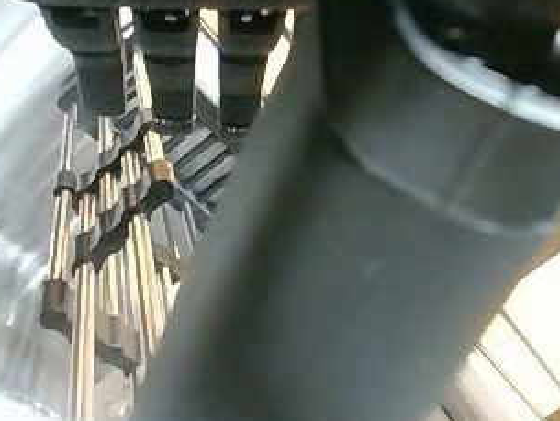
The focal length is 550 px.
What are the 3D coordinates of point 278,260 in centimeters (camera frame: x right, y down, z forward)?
(0.0, 0.6, 6.5)

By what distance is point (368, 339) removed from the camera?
6.6 cm

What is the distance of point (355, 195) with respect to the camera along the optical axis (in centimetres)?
5.9

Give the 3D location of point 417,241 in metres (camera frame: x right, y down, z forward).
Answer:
(0.014, 0.003, 0.060)

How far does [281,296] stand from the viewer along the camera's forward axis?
0.066 m

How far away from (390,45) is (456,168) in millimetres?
14

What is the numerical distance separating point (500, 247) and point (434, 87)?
2.0 cm

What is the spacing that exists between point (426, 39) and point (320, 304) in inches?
1.21

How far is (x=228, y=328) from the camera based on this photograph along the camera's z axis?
2.80 inches

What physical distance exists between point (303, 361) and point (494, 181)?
30 mm

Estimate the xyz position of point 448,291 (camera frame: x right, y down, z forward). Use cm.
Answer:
(1.8, 0.9, 6.4)

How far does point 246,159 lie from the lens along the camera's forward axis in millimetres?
70

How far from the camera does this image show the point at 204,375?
0.244 feet

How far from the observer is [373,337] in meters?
0.066

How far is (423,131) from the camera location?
5.4cm

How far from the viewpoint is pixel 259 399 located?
2.79 inches

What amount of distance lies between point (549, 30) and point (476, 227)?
2.1 cm
